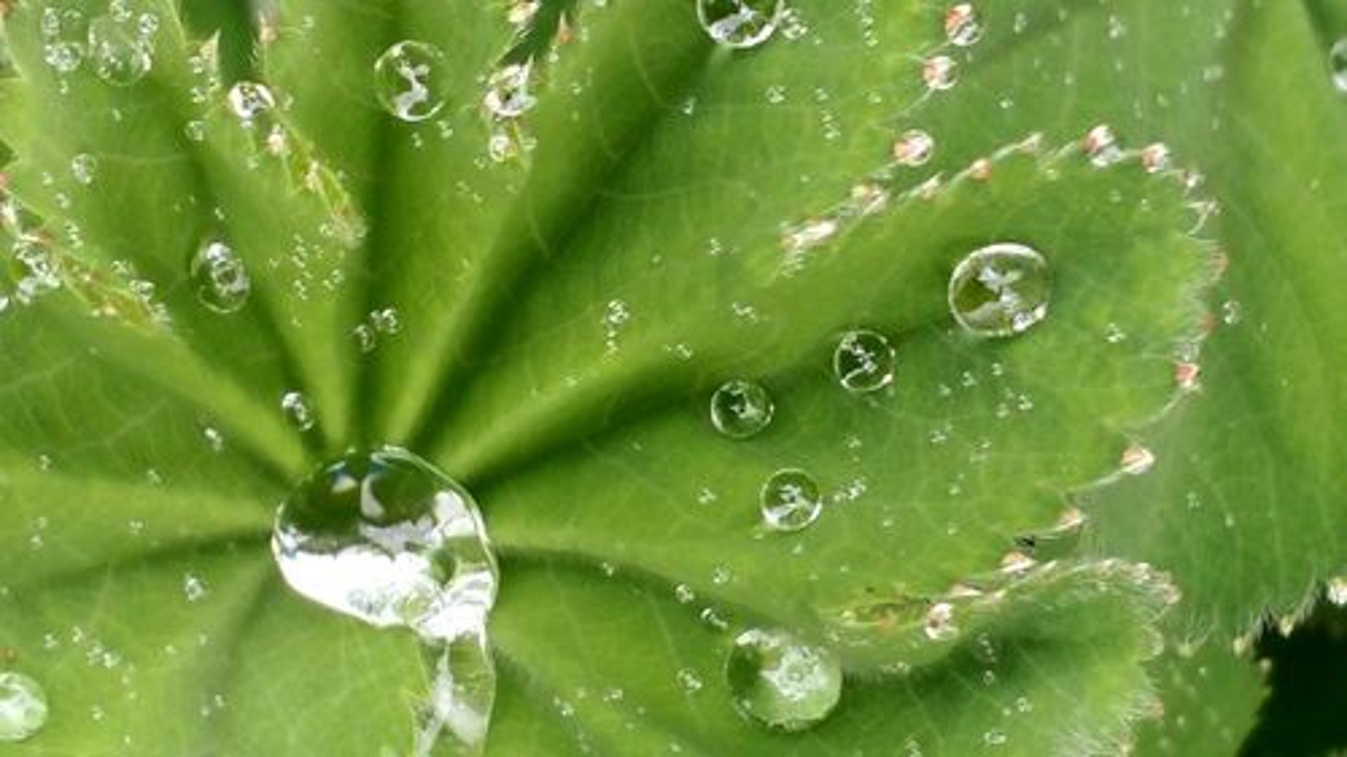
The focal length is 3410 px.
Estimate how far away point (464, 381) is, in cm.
17.3
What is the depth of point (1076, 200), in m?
0.167
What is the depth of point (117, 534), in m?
0.171
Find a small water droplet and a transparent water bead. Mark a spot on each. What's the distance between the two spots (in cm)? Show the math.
Small water droplet: at (782, 680), depth: about 16.9 cm
Transparent water bead: at (402, 575), depth: about 17.3 cm
Gap in the image plane: about 2.0 cm
Depth gap = 17.3 - 16.9 = 0.4 cm
Total distance = sqrt(gap in the image plane^2 + depth gap^2) = sqrt(2.0^2 + 0.4^2) = 2.0 cm
